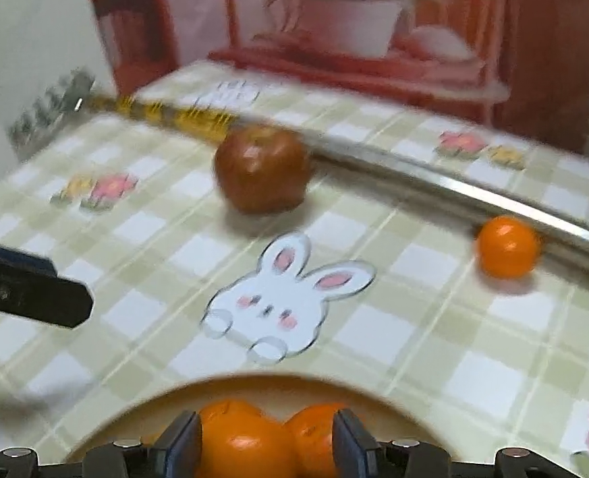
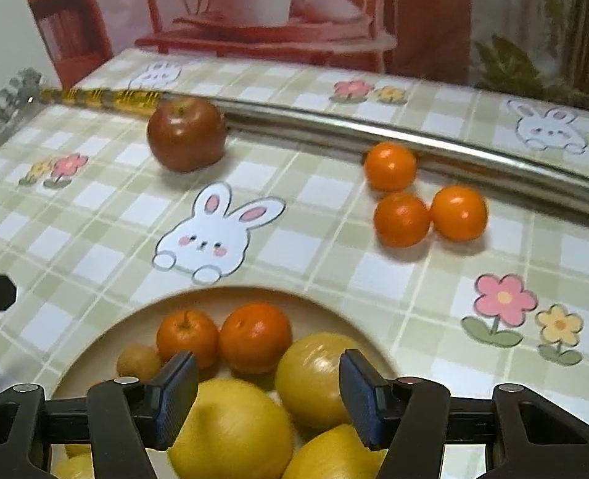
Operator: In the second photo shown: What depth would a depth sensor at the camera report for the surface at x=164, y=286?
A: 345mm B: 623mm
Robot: A
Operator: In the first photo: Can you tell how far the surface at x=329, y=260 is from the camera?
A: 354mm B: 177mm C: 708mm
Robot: A
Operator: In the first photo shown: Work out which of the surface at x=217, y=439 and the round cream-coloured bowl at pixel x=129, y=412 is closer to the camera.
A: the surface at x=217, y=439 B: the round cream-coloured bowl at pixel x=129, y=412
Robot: A
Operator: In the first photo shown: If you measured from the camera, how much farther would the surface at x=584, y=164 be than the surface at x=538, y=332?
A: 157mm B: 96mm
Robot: A
